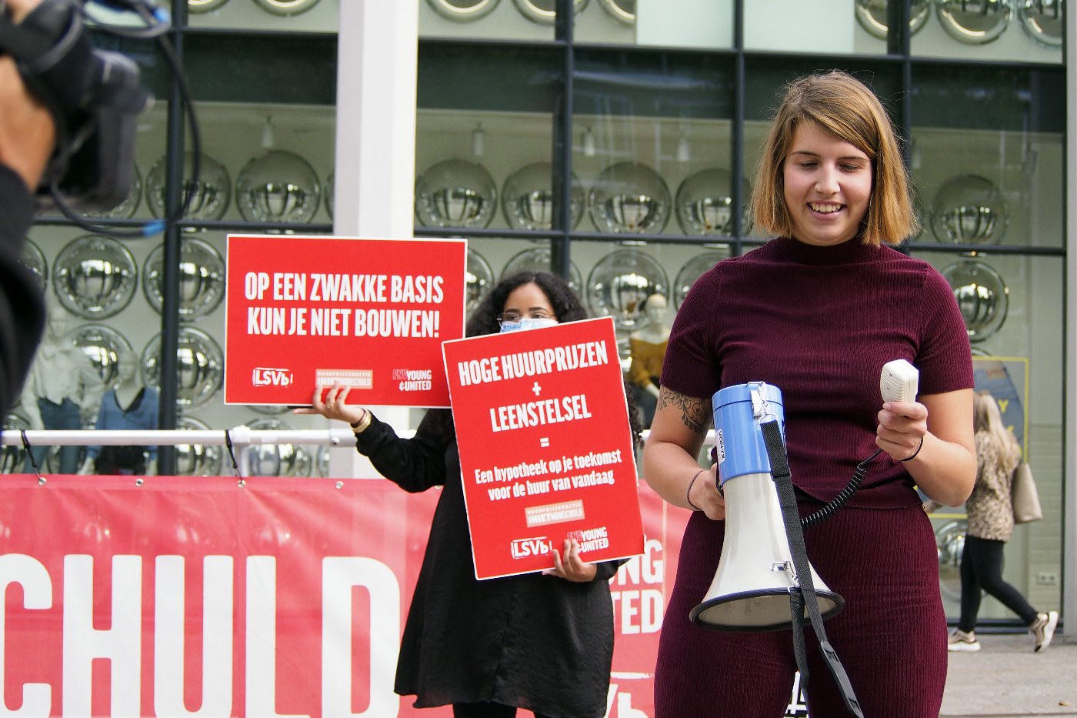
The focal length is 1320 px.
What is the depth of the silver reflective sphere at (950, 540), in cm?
1039.1
